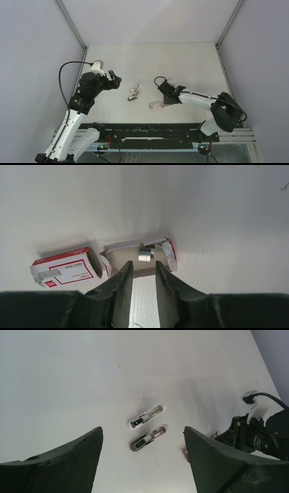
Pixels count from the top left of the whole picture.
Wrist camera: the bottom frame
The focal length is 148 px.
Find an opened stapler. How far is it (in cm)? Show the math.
Location: (147, 417)
Endpoints: (128, 427), (165, 406)
Apparent size = sqrt((165 - 128)^2 + (427 - 406)^2) = 43 px
Actual size: about 11.1 cm
Distance from the camera = focal length * actual size / apparent size = 148 * 11.1 / 43 = 38.2 cm
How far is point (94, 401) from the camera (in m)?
0.390
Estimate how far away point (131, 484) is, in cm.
36.4
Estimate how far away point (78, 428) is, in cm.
36.0
